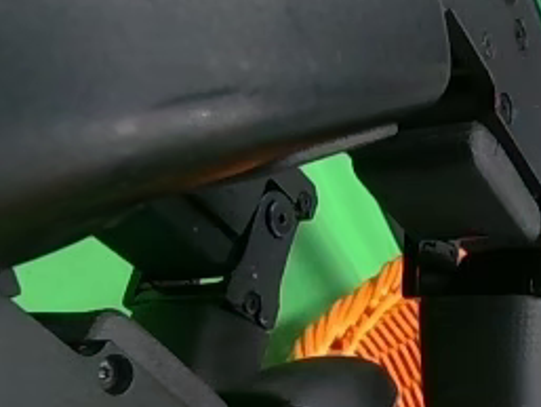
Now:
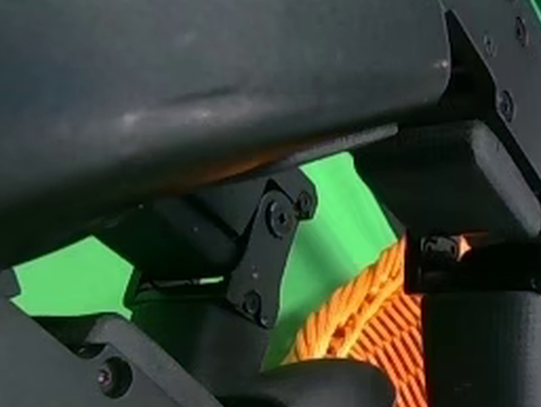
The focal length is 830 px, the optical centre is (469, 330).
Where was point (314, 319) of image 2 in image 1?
[313, 329]
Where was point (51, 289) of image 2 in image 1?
[51, 291]
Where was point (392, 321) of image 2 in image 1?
[390, 333]
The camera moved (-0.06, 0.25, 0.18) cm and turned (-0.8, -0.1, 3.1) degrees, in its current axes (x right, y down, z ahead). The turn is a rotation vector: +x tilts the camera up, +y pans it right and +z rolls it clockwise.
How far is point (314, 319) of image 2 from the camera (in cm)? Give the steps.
In image 1: (313, 329)
Lens distortion: small
With the camera's turn undone = (313, 329) rotated by (0.8, 0.1, -3.1) degrees = (314, 326)
Parallax in y = 326 - 319 = 7 px, too small to triangulate
Depth by eye ≈ 29.8 cm
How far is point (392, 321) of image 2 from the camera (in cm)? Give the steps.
In image 1: (390, 333)
Lens distortion: small
With the camera's turn undone = (390, 333) rotated by (0.8, 0.1, -3.1) degrees = (391, 326)
Parallax in y = 326 - 321 = 5 px, too small to triangulate
Depth by eye ≈ 40.8 cm
